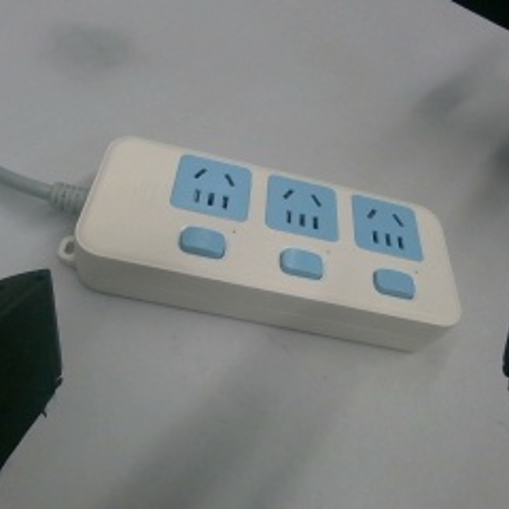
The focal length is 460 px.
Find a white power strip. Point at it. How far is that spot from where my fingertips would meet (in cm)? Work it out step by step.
Where the fingertips would meet: at (279, 285), depth ≈ 11.4 cm
White power strip: at (215, 236), depth ≈ 18.9 cm
Ahead = object depth - fingertip depth = 18.9 - 11.4 = 7.5 cm
Right of the fingertips ≈ -2.0 cm
Down from the fingertips ≈ -1.5 cm
Distance = √(ahead² + right² + down²) = √(7.5² + (-2.0)² + (-1.5)²) = 7.9 cm
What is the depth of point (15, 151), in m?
0.23
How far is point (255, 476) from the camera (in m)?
0.17
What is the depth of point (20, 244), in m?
0.20
